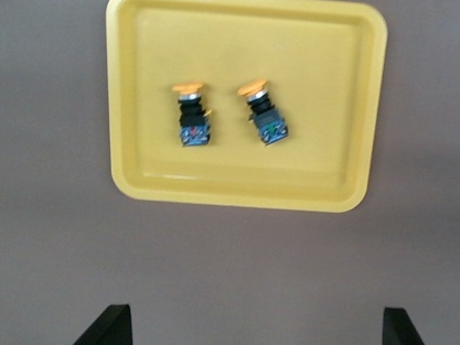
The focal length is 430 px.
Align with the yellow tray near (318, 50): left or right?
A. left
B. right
B.
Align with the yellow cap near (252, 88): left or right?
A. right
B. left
B.
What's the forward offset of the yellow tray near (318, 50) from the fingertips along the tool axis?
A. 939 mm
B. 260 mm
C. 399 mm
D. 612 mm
C.
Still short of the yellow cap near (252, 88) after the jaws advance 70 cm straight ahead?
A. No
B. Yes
A.
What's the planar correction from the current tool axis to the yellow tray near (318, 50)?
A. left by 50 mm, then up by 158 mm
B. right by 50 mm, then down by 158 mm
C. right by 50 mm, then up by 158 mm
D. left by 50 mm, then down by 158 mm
C.
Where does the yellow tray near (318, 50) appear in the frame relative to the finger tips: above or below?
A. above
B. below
A.
